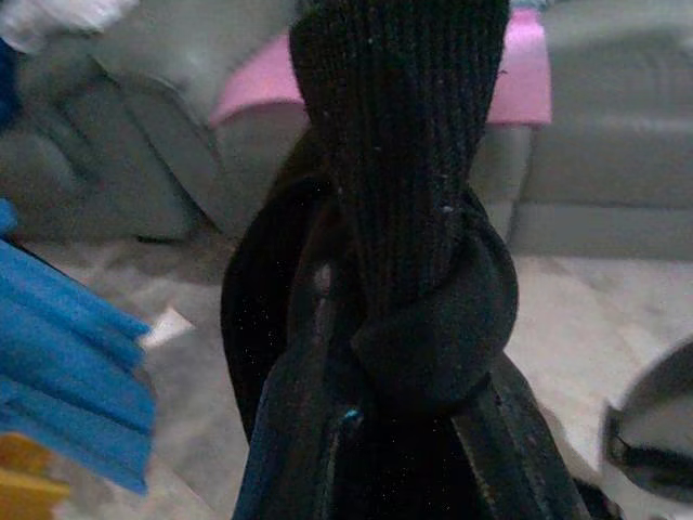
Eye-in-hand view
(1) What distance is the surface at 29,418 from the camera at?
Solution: 585 millimetres
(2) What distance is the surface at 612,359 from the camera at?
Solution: 808 millimetres
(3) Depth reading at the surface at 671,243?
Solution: 833 millimetres
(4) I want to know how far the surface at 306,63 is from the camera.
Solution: 63 millimetres
